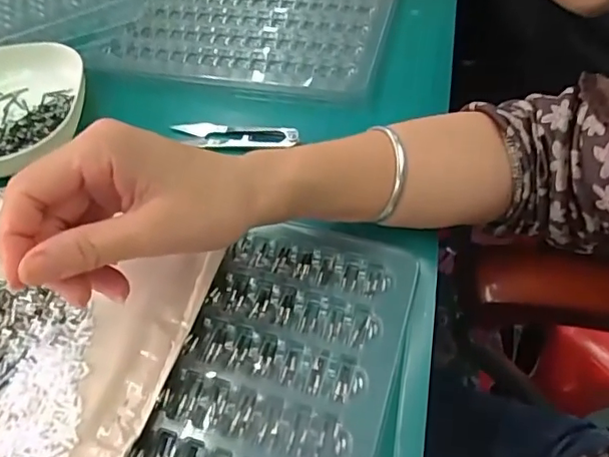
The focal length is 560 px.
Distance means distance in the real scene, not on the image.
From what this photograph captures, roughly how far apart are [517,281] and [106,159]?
28.9 cm

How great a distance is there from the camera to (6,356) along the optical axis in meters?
0.305

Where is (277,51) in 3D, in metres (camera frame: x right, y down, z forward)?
(-0.023, -0.156, 0.478)

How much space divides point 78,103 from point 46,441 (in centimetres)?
28.0

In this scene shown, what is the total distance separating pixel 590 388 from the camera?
60.1cm

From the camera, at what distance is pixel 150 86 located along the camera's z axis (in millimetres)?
467

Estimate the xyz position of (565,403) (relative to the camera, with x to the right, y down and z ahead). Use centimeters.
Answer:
(29.0, 19.1, 62.1)

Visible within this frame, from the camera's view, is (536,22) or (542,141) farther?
(536,22)

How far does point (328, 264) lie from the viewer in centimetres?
34.8

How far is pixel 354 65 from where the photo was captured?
44.5 centimetres

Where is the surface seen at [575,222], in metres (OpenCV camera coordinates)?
(0.176, -0.005, 0.355)

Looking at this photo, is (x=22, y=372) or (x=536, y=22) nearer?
(x=22, y=372)

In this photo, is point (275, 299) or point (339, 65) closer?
point (275, 299)

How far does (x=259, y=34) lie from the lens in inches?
19.54

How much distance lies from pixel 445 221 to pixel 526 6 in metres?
0.360

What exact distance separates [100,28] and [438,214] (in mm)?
358

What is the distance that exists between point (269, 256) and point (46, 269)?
135 millimetres

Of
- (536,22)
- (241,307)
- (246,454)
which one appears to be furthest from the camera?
(536,22)

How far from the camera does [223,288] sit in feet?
1.115

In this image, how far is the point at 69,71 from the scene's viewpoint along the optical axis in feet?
1.547

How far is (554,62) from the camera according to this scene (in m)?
0.637

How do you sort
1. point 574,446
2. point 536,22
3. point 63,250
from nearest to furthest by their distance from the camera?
point 63,250 → point 574,446 → point 536,22

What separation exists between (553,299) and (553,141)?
4.41 inches
